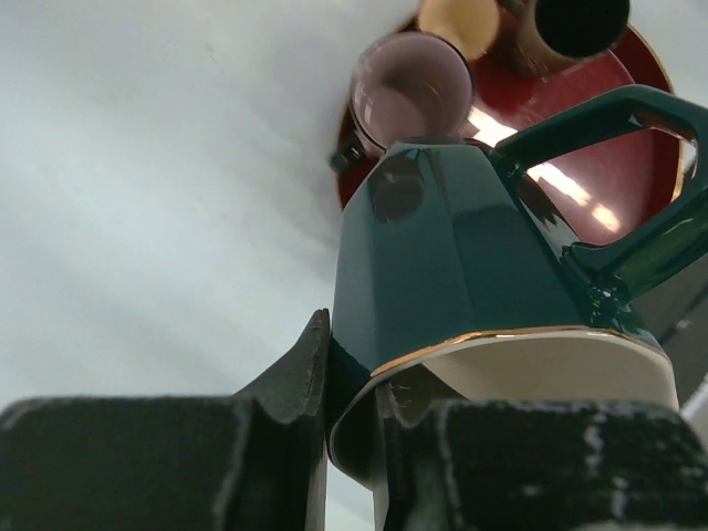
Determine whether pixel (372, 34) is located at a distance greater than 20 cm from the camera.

Yep

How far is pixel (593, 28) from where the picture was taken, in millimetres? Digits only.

328

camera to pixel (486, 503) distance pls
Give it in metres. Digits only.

0.030

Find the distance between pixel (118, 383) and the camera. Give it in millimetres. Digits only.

440

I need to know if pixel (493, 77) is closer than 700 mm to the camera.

Yep

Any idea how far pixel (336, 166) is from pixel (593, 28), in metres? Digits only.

0.223

